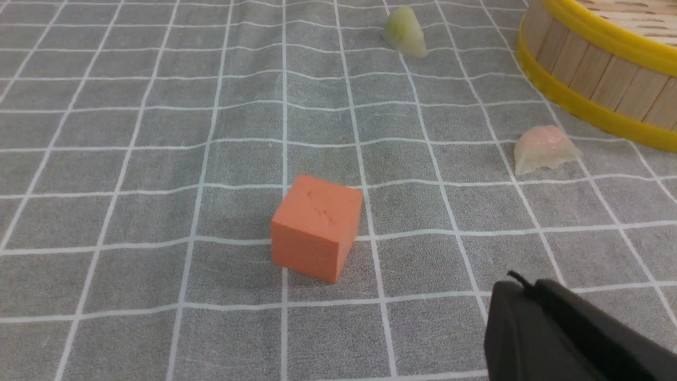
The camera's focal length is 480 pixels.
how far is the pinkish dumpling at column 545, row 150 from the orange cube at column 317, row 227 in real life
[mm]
185 millimetres
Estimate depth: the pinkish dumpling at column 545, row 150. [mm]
320 millimetres
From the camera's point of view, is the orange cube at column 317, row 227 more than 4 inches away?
yes
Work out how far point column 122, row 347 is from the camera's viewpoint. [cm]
20.8 centimetres
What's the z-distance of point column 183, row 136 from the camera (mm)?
307 millimetres
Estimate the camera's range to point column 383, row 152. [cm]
31.1 centimetres
